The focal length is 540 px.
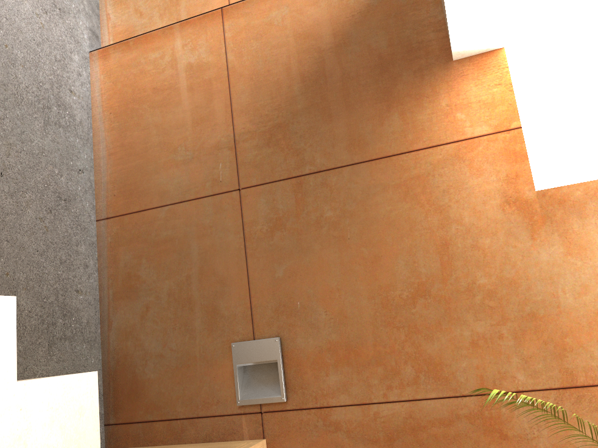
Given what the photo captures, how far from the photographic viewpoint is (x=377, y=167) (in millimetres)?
2251

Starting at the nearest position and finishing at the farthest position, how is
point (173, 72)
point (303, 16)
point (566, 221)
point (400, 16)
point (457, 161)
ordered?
point (566, 221)
point (457, 161)
point (400, 16)
point (303, 16)
point (173, 72)

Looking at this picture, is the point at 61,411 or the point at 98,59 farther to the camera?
the point at 98,59

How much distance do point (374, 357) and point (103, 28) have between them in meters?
2.31

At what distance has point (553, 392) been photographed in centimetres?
190

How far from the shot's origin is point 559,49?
2235 mm

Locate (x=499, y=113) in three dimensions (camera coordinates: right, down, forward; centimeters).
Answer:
(79, -43, 212)

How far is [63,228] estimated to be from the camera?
2471 millimetres

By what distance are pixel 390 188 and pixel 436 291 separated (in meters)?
0.46

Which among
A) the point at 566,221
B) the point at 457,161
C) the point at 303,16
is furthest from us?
the point at 303,16

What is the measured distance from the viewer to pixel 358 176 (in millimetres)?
2272

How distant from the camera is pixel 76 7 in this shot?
112 inches

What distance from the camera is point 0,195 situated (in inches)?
85.4

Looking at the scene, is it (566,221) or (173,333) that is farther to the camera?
(173,333)

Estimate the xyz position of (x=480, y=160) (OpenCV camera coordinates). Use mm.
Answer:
(713, -249, 2117)

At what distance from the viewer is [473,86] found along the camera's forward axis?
2.18 metres

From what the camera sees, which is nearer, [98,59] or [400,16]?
[400,16]

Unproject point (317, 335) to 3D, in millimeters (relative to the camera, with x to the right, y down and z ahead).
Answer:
(76, 457, 2220)

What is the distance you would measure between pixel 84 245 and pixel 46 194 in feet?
1.01

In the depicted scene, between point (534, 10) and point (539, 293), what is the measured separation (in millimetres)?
1014

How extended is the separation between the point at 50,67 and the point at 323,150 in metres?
1.38

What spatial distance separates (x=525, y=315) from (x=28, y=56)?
238cm

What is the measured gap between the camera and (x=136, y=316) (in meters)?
2.52
